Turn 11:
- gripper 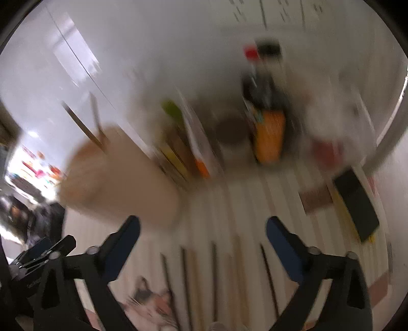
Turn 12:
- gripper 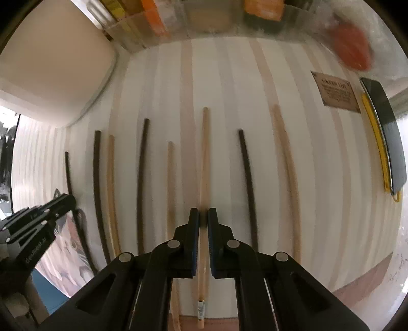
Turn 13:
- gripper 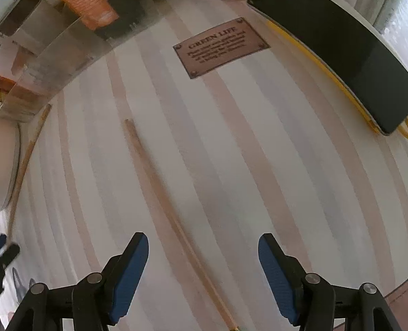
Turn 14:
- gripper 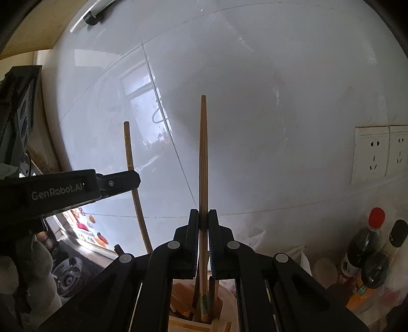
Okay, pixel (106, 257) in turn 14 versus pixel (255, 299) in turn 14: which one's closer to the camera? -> Pixel (255, 299) in turn 14 is closer.
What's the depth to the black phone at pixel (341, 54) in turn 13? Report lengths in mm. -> The camera is 119 millimeters from the black phone at pixel (341, 54) in turn 13.
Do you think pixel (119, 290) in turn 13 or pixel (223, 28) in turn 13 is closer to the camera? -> That's pixel (119, 290) in turn 13.
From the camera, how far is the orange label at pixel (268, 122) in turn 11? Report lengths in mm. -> About 207 millimeters from the camera.
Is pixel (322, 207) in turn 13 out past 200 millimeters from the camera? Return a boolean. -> False
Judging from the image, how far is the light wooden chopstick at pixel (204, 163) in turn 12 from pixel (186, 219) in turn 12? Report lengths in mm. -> Around 47 millimeters, point to point.
